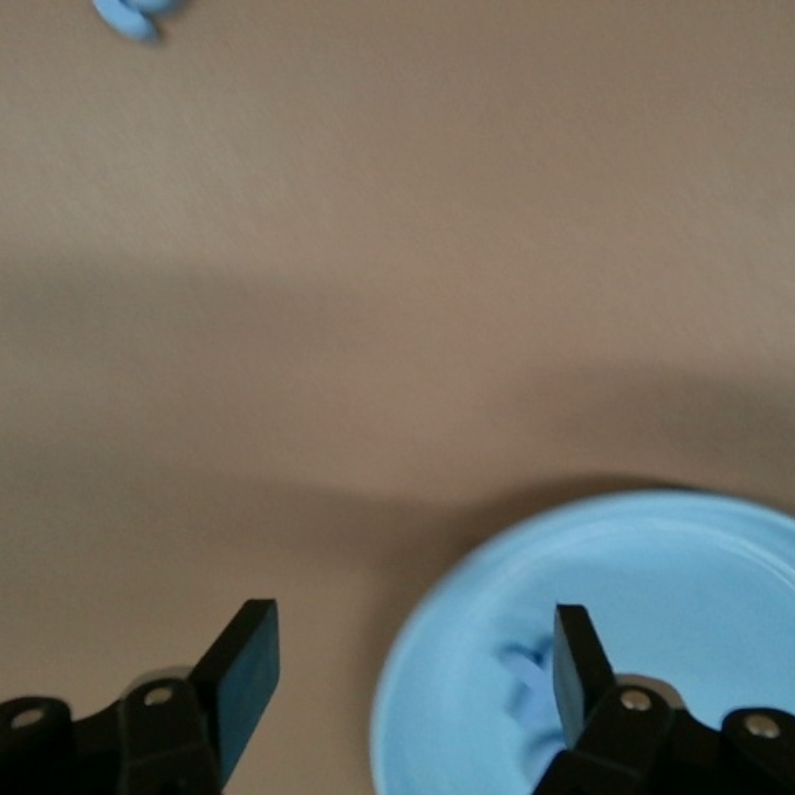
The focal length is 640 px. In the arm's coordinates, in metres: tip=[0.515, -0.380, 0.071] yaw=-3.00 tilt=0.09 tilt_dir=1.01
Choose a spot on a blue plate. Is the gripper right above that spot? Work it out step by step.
Blue plate: pixel (717, 597)
Spot straight below the gripper: (439, 539)
Gap right in the image: about 0.101 m
Gap up in the image: about -0.020 m
Image right, in the arm's axes = (cos(yaw), sin(yaw)) = (cos(-3.00), sin(-3.00)) = (-0.990, -0.141)
Image up, in the arm's axes = (-sin(yaw), cos(yaw)) = (0.141, -0.990)
Move = gap right * image right + gap up * image up = 0.101 * (-0.990, -0.141) + (-0.020) * (0.141, -0.990) = (-0.103, 0.006) m
Goal = tip + move = (0.515, -0.380) + (-0.103, 0.006) = (0.412, -0.374) m
Distance to move = sqrt((-0.103)^2 + 0.006^2) = 0.103 m
Lined up (within 0.02 m)? 0.103 >= 0.02, so no
